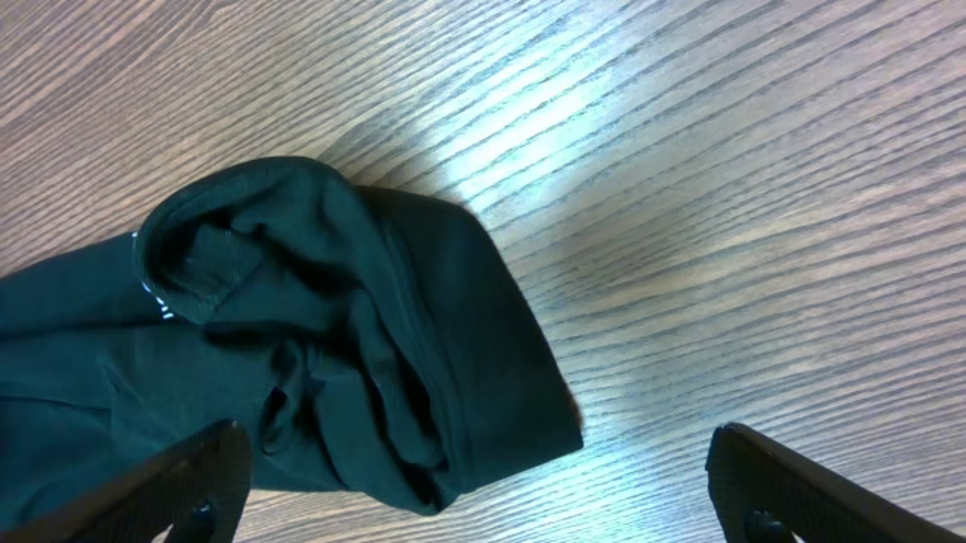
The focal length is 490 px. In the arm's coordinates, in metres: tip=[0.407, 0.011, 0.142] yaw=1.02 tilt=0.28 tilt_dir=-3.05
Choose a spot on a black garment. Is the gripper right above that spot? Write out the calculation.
Black garment: pixel (317, 317)
Spot straight below the gripper: (532, 279)
Gap right in the image: about -0.105 m
Gap up in the image: about -0.020 m
Image right, in the arm's axes = (cos(yaw), sin(yaw)) = (cos(1.02), sin(1.02)) = (0.523, 0.852)
Image up, in the arm's axes = (-sin(yaw), cos(yaw)) = (-0.852, 0.523)
Move = gap right * image right + gap up * image up = -0.105 * (0.523, 0.852) + (-0.020) * (-0.852, 0.523) = (-0.038, -0.100) m
New position = tip + move = (0.407, 0.011) + (-0.038, -0.100) = (0.369, -0.089) m
Distance to move = sqrt((-0.038)^2 + (-0.100)^2) = 0.107 m
Lined up (within 0.02 m)? 0.107 >= 0.02, so no
